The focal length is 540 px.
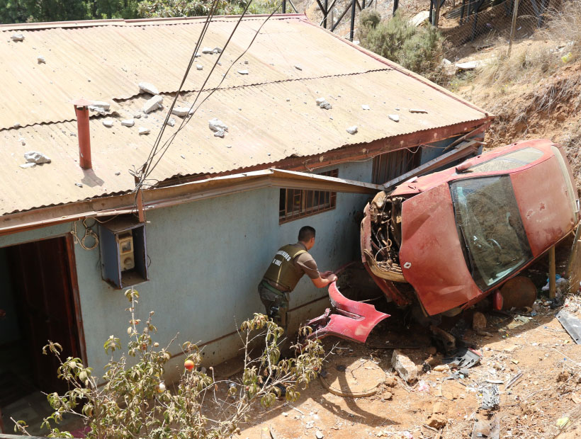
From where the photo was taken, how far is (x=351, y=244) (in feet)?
25.8

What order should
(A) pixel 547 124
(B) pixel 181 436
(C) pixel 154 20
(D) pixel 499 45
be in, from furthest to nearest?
(D) pixel 499 45
(A) pixel 547 124
(C) pixel 154 20
(B) pixel 181 436

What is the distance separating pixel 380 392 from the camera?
6.04 m

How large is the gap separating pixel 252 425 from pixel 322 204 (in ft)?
10.0

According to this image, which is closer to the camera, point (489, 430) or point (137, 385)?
point (137, 385)

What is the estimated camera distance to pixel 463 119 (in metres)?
8.57

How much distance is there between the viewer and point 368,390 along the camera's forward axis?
6031mm

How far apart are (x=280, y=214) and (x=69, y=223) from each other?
275cm

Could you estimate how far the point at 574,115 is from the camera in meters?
10.4

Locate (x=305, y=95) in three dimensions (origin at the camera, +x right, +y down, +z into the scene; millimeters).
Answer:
(222, -1803, 7852)

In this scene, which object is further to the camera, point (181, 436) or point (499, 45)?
point (499, 45)

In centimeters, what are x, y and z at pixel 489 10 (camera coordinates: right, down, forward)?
(687, -719, 1855)

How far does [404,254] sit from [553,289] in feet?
8.35

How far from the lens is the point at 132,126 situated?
595 centimetres

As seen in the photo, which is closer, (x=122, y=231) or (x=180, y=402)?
(x=180, y=402)

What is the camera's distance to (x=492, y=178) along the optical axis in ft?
21.8

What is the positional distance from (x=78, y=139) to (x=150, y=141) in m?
0.79

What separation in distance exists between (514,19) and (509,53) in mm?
871

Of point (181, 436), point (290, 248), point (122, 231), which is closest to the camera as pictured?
point (181, 436)

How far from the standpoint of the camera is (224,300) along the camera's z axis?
634cm

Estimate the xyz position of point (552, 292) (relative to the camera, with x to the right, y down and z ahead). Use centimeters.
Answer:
(360, 101, 740)

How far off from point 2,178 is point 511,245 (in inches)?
219

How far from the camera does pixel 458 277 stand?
20.6ft
